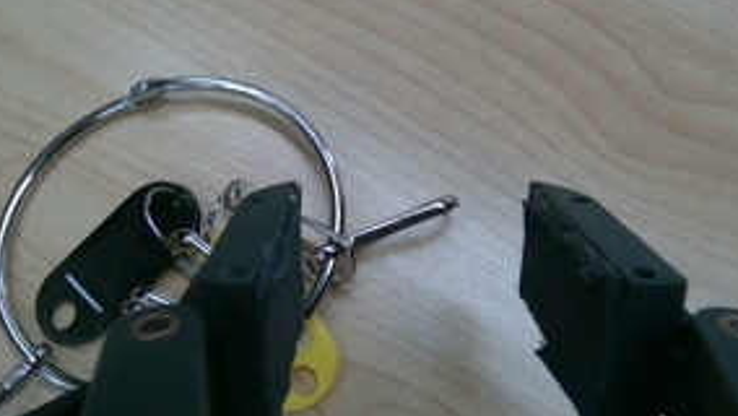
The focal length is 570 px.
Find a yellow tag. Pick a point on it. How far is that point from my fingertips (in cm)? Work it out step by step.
Where the fingertips would meet: at (409, 238), depth ≈ 11.2 cm
Yellow tag: at (315, 370), depth ≈ 13.0 cm
Ahead = object depth - fingertip depth = 13.0 - 11.2 = 1.8 cm
Right of the fingertips ≈ -2.0 cm
Down from the fingertips ≈ 3.2 cm
Total distance = √(ahead² + right² + down²) = √(1.8² + (-2.0)² + 3.2²) = 4.2 cm
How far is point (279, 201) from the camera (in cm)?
9.5
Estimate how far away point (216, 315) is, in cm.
7.2
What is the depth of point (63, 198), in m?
0.149
